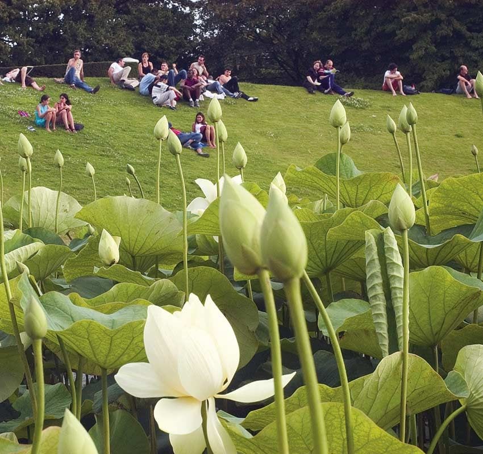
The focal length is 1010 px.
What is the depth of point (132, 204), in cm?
323.6
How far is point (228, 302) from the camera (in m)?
2.954
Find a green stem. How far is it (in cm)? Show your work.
Location: (404, 337)
Edge pixels: (402, 441), (406, 228)
Size in pixels = sqrt((406 - 402)^2 + (441 - 228)^2) = 213 px
Physical size ≈ 47.0 cm
Distance from the camera = focal length * physical size / size in pixels = 1010 * 47.0 / 213 = 222.9 cm
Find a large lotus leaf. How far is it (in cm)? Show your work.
Location: (348, 187)
Edge pixels: (284, 177), (393, 190)
Size in pixels = sqrt((393 - 284)^2 + (190 - 177)^2) = 110 px
Physical size ≈ 38.8 cm
Distance from the camera = focal length * physical size / size in pixels = 1010 * 38.8 / 110 = 356.3 cm
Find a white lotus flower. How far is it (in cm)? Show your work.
Location: (208, 194)
Edge pixels: (187, 210), (240, 175)
Size in pixels = sqrt((240 - 187)^2 + (210 - 175)^2) = 64 px
Physical size ≈ 21.5 cm
Distance from the camera = focal length * physical size / size in pixels = 1010 * 21.5 / 64 = 339.3 cm
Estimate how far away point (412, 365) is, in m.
2.317
